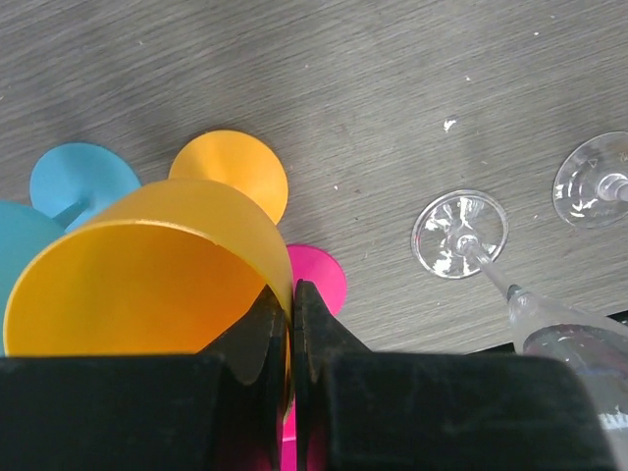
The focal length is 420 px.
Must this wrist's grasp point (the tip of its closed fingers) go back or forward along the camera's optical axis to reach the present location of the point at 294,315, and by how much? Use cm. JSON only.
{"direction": "back", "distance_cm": 4.0}

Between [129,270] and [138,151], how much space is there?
143 mm

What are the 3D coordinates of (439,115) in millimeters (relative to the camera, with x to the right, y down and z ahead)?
(79, -76, 271)

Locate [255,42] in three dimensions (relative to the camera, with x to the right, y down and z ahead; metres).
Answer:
(-0.034, -0.112, 0.245)

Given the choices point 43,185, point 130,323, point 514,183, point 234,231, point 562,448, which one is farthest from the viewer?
point 514,183

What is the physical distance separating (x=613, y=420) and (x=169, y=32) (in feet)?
0.880

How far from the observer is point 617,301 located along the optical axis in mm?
344

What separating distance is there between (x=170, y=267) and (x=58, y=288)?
42 mm

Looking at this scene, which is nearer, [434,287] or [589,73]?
[589,73]

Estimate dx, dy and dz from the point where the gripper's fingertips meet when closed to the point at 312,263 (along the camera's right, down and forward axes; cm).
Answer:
(0.9, 0.1, 15.5)

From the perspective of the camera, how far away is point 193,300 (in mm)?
161

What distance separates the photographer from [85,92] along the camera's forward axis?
0.813 feet

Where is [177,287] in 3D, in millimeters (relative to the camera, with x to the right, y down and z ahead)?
(-52, 20, 159)

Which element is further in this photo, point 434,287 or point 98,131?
point 434,287

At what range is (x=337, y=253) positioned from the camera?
306 mm

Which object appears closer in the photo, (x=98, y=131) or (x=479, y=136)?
(x=98, y=131)

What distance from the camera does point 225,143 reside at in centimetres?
25.8

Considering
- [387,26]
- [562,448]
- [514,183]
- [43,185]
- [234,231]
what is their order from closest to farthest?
[562,448] < [234,231] < [387,26] < [43,185] < [514,183]

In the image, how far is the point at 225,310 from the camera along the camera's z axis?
6.40 inches

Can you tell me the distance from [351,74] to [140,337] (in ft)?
0.630

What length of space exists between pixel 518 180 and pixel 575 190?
0.142 ft

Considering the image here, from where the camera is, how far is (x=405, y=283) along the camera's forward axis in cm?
32.1

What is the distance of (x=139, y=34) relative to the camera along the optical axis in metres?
0.238

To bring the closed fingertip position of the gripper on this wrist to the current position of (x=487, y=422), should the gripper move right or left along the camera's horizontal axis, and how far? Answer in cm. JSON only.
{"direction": "right", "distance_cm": 2.3}

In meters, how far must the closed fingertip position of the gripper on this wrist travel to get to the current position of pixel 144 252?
0.053

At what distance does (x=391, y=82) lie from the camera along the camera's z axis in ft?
0.855

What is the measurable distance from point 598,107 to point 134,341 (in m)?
0.302
